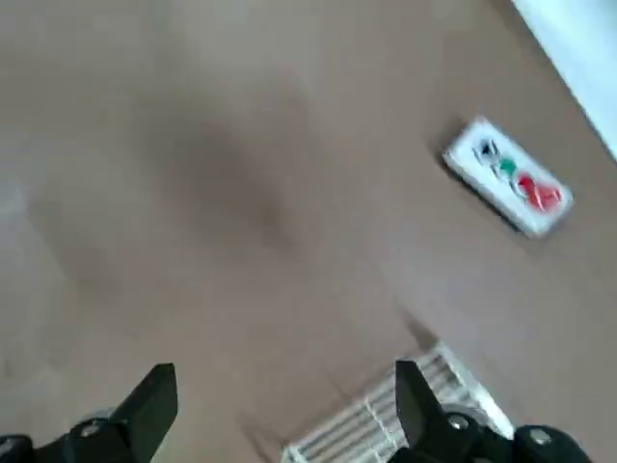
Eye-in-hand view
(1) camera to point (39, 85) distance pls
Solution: 64.5 cm or so.
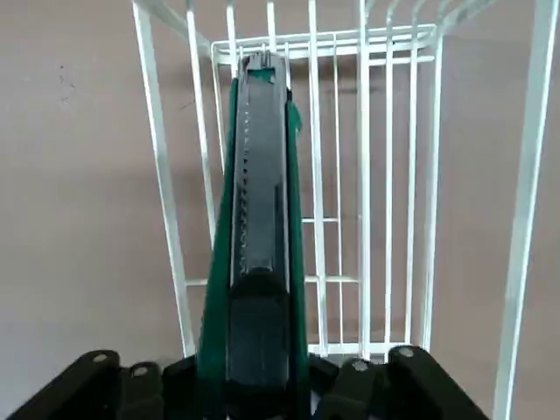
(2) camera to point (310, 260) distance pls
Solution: 33.4 cm or so.
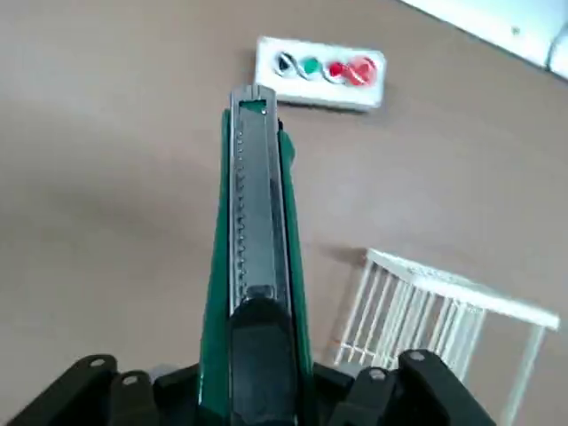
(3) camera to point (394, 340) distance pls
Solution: 55.0 cm or so.
